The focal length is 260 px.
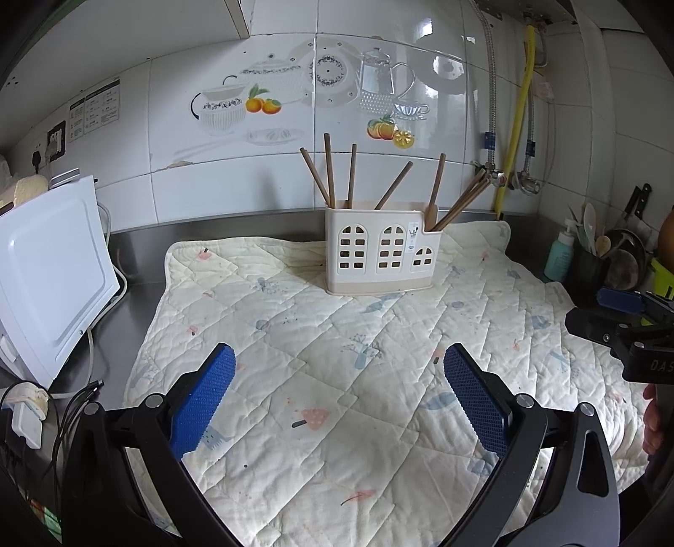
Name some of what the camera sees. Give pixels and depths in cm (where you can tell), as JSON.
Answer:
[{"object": "white appliance", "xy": [46, 273]}, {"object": "tiled wall", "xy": [168, 147], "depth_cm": 37.0}, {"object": "quilted mat", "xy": [378, 421], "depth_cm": 22.0}, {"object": "utensil holder", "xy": [381, 252], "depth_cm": 39.8}]

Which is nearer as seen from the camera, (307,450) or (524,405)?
(524,405)

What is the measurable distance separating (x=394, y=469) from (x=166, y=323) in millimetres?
364

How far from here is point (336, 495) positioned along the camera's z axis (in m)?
0.15

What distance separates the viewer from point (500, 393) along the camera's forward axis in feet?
0.22

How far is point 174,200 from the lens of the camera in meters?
0.42

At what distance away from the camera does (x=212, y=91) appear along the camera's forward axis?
343 millimetres

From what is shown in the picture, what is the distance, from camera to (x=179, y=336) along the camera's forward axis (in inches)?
12.21

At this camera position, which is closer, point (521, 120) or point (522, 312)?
point (522, 312)

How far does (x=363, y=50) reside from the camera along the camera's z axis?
0.36m

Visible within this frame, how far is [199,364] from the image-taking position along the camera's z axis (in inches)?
10.71

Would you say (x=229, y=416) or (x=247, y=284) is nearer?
(x=229, y=416)

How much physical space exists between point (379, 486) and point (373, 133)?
52.6 cm

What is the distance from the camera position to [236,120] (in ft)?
1.25

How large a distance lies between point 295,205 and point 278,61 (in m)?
0.29

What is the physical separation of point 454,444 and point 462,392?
0.535 feet

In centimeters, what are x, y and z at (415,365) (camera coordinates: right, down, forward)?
(9.1, 11.2, 28.8)

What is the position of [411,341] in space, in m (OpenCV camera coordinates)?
(0.095, 0.091, 0.326)
